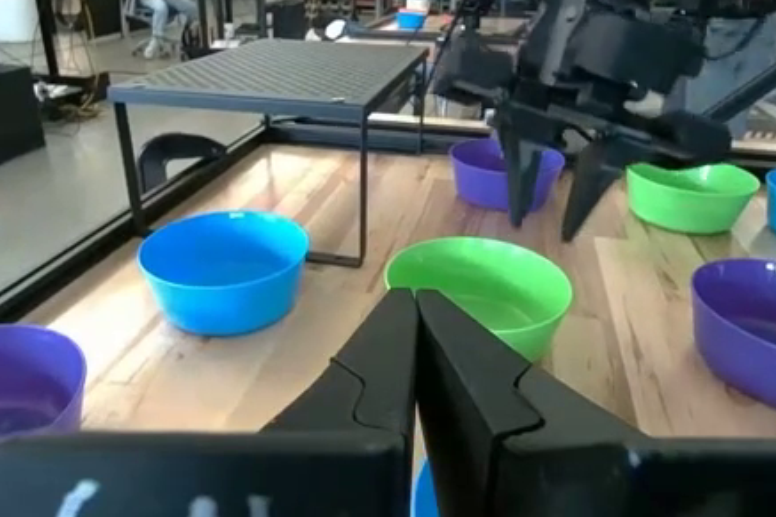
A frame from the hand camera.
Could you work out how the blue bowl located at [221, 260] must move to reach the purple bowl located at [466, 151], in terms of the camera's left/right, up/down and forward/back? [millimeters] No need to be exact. 227 mm right, 109 mm up, 186 mm forward
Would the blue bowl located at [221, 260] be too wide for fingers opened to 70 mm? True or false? True
